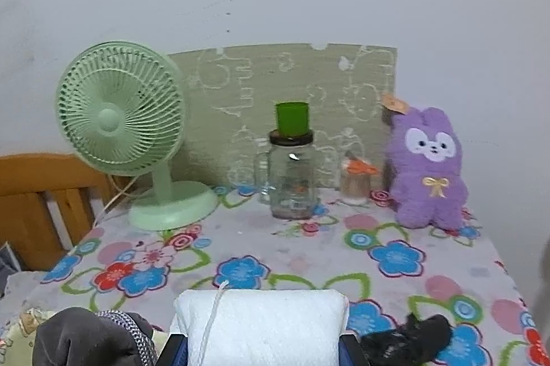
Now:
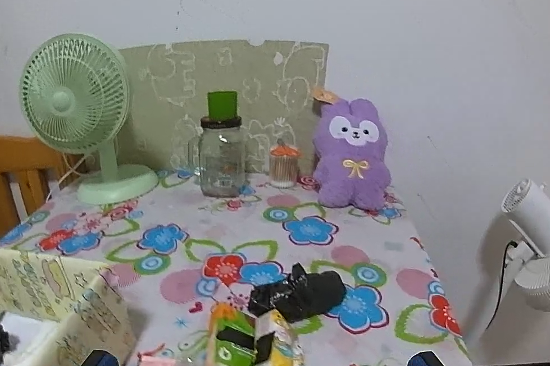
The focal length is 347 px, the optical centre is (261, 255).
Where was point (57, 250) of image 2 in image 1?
[117, 290]
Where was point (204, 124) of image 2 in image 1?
[273, 140]
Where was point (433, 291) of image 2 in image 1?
[525, 324]
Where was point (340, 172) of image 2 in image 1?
[420, 191]
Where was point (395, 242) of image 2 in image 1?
[481, 268]
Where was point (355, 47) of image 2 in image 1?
[424, 51]
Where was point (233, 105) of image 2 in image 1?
[305, 119]
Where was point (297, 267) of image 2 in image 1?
[409, 316]
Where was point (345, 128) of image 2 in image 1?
[422, 142]
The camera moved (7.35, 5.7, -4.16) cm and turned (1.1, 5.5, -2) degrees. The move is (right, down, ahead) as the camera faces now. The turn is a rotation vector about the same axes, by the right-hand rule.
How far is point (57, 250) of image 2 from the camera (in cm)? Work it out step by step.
Same point in image 1: (117, 290)
Lens distortion: too large to triangulate
Estimated depth ≈ 47.0 cm
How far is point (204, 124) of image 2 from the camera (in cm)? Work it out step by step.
Same point in image 1: (273, 140)
Lens distortion: too large to triangulate
Estimated depth ≈ 55.5 cm
